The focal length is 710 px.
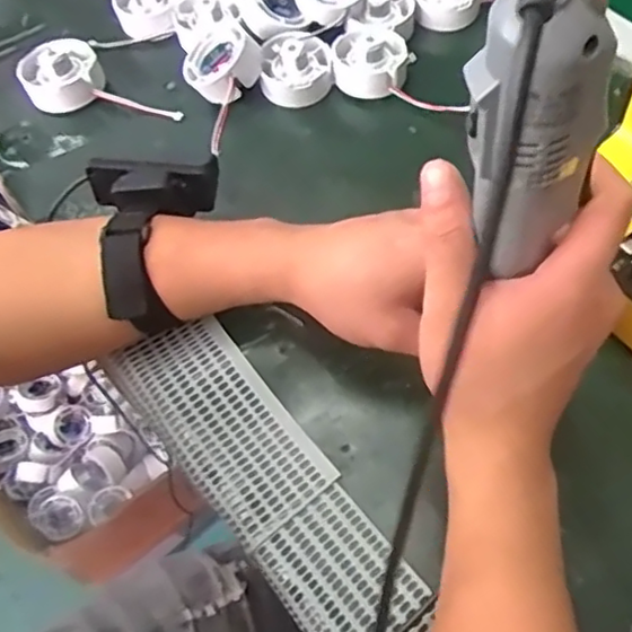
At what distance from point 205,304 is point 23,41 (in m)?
0.31

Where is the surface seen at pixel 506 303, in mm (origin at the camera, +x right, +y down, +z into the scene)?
(75, -5, 276)

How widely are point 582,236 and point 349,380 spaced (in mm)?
174

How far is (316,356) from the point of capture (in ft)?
1.34

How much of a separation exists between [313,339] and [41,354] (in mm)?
148

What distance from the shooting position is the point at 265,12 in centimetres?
52.1

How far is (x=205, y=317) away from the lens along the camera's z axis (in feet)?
1.36

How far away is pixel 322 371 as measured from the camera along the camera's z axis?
40.5cm

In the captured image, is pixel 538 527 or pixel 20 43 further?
pixel 20 43

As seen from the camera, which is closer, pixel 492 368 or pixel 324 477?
pixel 492 368

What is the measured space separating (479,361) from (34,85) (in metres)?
0.40

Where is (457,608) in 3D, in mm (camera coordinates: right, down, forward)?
(55, 113, 282)

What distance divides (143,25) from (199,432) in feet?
1.12

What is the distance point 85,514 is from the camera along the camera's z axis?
94.1 centimetres

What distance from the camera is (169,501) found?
3.009 ft

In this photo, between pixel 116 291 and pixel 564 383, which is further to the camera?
pixel 116 291

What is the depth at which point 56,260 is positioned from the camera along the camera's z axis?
391 millimetres

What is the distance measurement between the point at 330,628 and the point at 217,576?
0.22m

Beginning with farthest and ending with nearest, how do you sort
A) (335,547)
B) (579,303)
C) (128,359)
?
(128,359) > (335,547) > (579,303)

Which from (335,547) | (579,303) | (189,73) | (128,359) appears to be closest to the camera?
(579,303)

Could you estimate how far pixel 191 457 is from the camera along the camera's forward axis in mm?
403

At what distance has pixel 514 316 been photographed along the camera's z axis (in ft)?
0.90

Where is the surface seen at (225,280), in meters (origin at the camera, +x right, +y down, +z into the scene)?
(-0.047, -0.019, 0.374)
